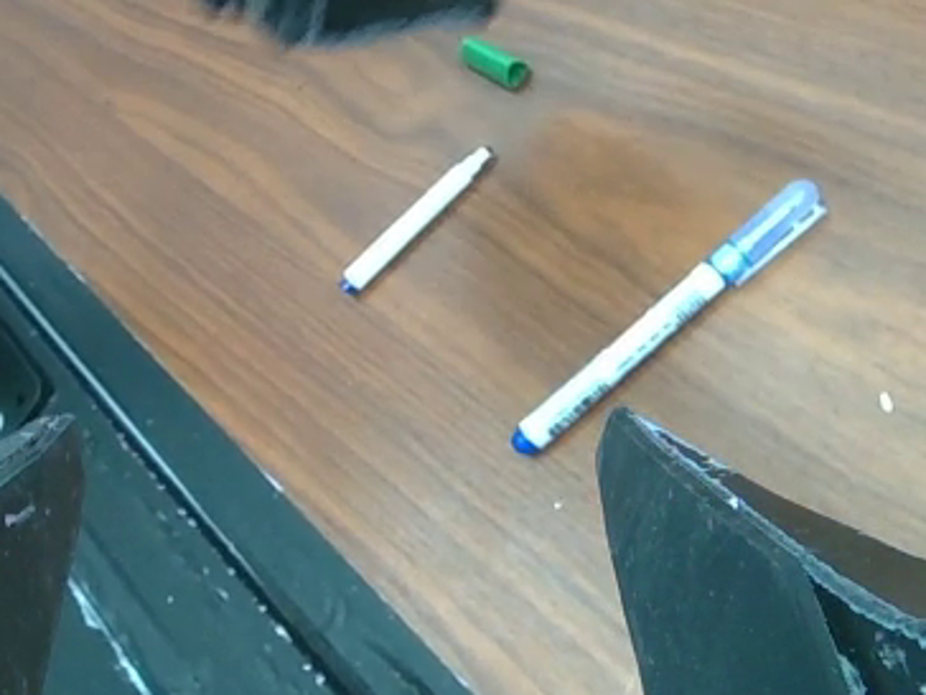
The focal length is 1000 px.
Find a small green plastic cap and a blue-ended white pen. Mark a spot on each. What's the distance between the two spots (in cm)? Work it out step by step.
Small green plastic cap: pixel (504, 70), depth: about 41.6 cm
Blue-ended white pen: pixel (797, 210), depth: about 33.6 cm
Difference in the image plane: about 10.9 cm
Depth difference = 41.6 - 33.6 = 8.0 cm
Straight-line distance = sqrt(difference in the image plane^2 + depth difference^2) = sqrt(10.9^2 + 8.0^2) = 13.5 cm
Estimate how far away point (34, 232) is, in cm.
56.2
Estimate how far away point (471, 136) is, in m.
0.425
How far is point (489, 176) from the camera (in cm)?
41.4
